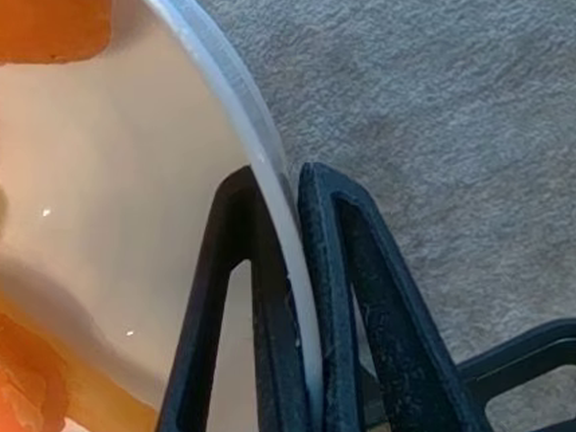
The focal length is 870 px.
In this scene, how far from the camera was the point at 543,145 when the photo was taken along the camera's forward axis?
80.4 centimetres

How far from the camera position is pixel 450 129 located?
2.645 feet

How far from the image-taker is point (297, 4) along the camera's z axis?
2.578 ft

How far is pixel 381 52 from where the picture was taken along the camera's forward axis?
31.24 inches

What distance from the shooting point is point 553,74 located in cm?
78.9

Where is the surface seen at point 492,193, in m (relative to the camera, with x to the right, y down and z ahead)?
(0.187, -0.020, 0.816)

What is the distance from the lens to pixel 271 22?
79.0cm

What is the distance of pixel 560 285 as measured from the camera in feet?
2.722

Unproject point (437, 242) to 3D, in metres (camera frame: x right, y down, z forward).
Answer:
(0.139, 0.025, 0.830)

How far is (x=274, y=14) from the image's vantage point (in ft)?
2.585

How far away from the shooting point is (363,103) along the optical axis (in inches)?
31.71
